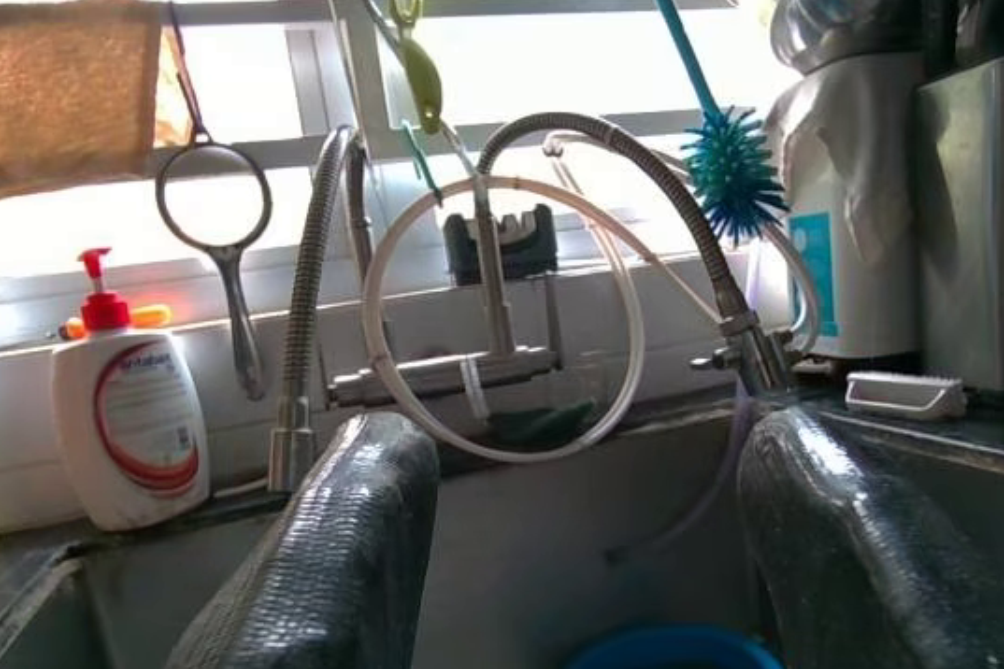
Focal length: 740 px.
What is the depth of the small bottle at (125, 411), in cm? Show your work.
Real size ≈ 19.0 cm
Opposite edges: (86, 251), (153, 521)
Size in the image = √((153 - 86)² + (521 - 251)²) = 278 px
Depth = focal length · real size / size in the image = 740 · 19.0 / 278 = 50.6 cm
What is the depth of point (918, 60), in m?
0.548
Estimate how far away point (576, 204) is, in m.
0.581
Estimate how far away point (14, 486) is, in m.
0.536
